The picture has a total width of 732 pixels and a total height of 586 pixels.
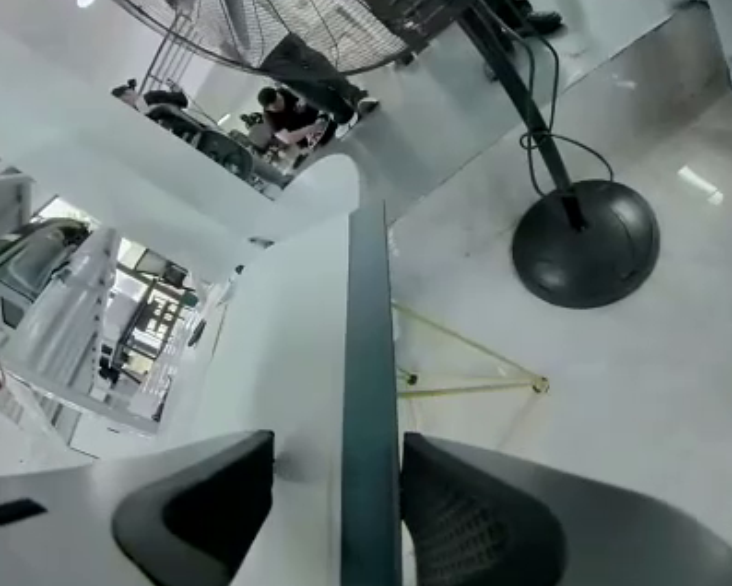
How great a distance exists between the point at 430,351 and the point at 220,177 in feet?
2.750

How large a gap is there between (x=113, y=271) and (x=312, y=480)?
1.207 m

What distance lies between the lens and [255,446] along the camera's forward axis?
0.077m

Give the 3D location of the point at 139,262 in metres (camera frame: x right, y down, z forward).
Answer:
(-2.418, -0.333, 2.423)

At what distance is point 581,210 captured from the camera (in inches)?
25.36

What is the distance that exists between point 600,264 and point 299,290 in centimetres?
74.5

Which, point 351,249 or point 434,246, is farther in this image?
point 434,246

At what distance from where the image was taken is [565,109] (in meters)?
0.610

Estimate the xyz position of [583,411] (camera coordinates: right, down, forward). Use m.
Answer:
(0.479, 0.257, 0.500)

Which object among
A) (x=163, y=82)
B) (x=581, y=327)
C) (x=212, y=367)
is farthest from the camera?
(x=163, y=82)

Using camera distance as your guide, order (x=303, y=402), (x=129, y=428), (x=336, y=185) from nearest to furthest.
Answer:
(x=303, y=402)
(x=336, y=185)
(x=129, y=428)

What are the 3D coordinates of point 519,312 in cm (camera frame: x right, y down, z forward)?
(42.4, 5.3, 72.2)

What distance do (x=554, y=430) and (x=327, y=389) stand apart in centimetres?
66.0

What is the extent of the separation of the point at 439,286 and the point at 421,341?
20.5cm

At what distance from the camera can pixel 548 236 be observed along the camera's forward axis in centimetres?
70.5

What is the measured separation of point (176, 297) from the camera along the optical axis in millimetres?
3011

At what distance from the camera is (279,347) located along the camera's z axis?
5.79 inches

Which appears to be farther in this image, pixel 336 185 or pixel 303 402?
pixel 336 185

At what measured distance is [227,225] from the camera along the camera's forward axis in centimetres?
64.5

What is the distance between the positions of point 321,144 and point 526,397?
8.330ft

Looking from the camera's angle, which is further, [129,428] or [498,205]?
[498,205]

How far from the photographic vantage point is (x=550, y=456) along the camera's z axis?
1.653 feet

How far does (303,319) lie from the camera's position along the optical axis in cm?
14.5
